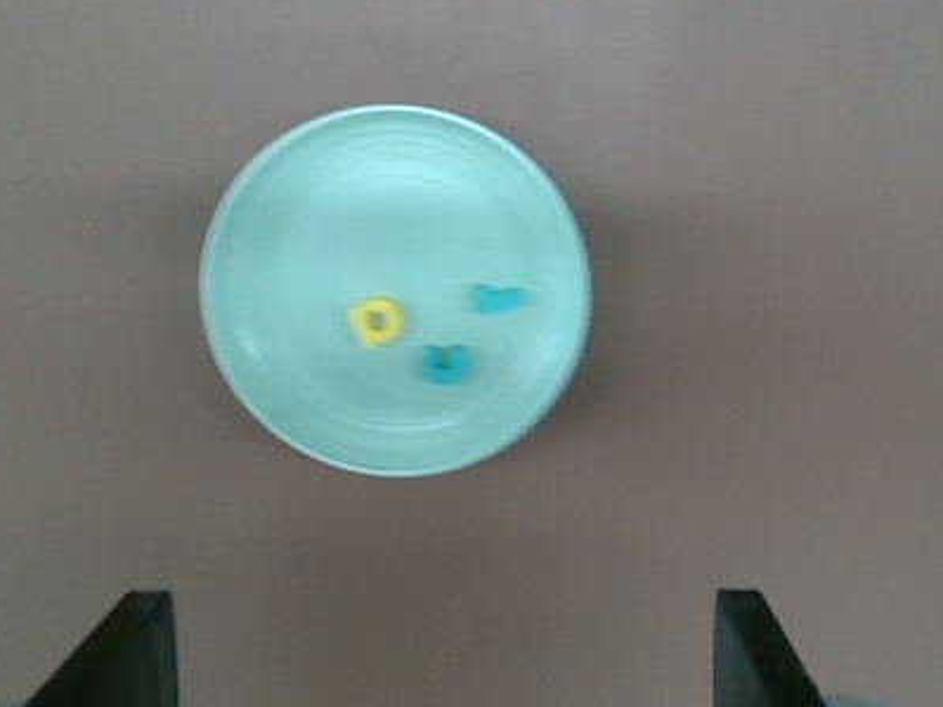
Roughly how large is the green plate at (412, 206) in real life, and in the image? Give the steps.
Actual size ≈ 19.9 cm
Edges: (202, 290), (589, 290)
Size in the image = 589 - 202 = 387 px
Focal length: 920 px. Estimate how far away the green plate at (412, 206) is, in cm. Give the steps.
Depth = focal length × actual size / size in the image = 920 × 19.9 / 387 = 47.3 cm
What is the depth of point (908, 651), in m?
0.56
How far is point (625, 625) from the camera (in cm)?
55.0
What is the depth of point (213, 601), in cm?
53.6
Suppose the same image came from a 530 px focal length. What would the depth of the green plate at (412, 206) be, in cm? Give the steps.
Depth = focal length × actual size / size in the image = 530 × 19.9 / 387 = 27.3 cm
